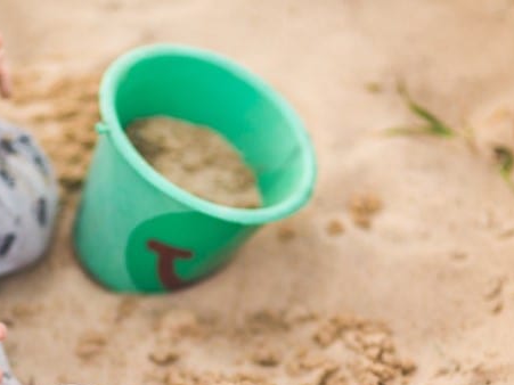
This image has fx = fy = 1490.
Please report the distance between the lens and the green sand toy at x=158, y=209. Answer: ~100.6 centimeters.
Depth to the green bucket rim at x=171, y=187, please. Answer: ~98.4 centimeters.
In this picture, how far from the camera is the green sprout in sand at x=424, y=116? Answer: ~118.1 centimeters.
